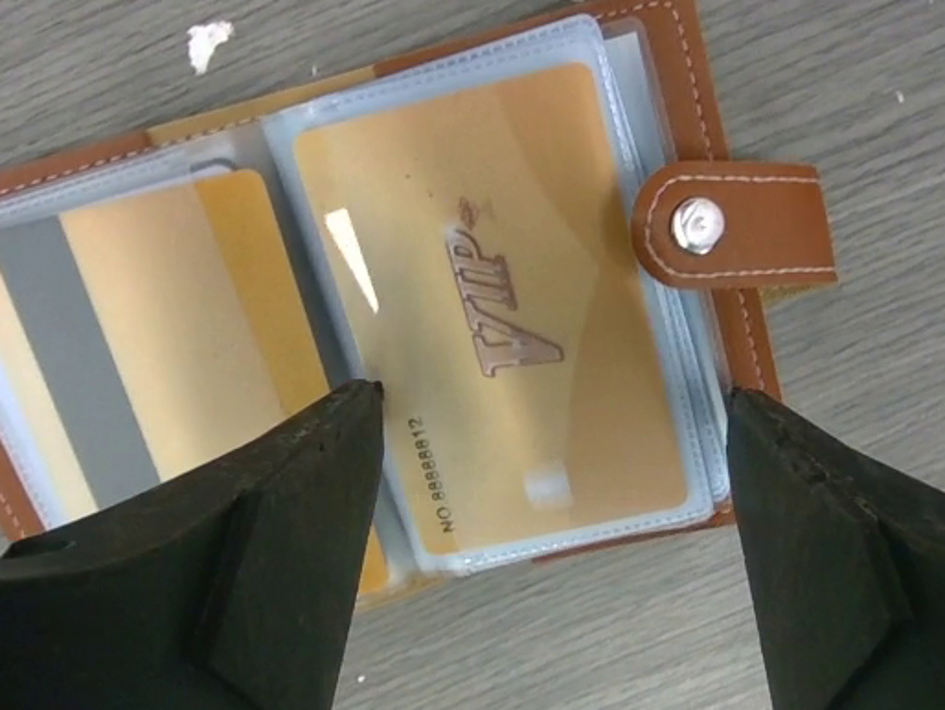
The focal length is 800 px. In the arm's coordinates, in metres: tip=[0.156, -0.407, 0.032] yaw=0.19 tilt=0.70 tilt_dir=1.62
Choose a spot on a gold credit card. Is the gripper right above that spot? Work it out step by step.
Gold credit card: pixel (460, 184)
Going straight down, the gripper lands at: (552, 405)
Error right in the picture ≈ -0.017 m
Error up in the picture ≈ 0.041 m
Picture right, in the arm's axes = (cos(yaw), sin(yaw)) = (cos(0.19), sin(0.19)) = (0.982, 0.189)
Picture up, in the arm's axes = (-sin(yaw), cos(yaw)) = (-0.189, 0.982)
Move = error right * picture right + error up * picture up = -0.017 * (0.982, 0.189) + 0.041 * (-0.189, 0.982) = (-0.024, 0.037) m
New position = tip + move = (0.156, -0.407) + (-0.024, 0.037) = (0.132, -0.370) m
Length of the move = sqrt((-0.024)^2 + 0.037^2) = 0.044 m
Lined up (within 0.02 m)? 0.044 >= 0.02, so no
